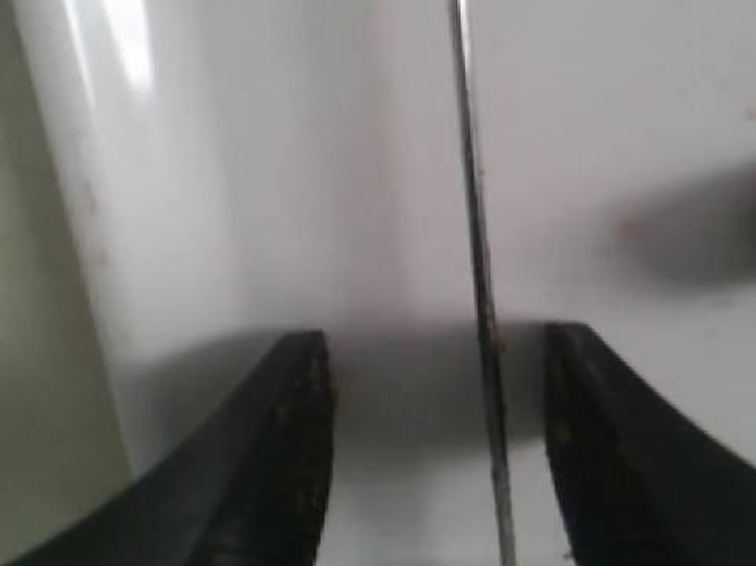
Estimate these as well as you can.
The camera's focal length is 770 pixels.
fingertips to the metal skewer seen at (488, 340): 0.008 meters to the right, then 0.007 meters up, then 0.002 meters forward.
